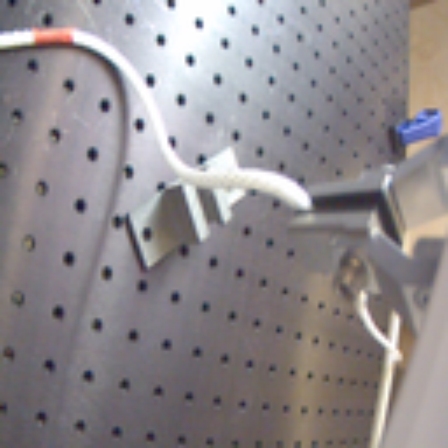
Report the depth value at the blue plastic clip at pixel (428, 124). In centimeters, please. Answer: 40.4 centimeters.
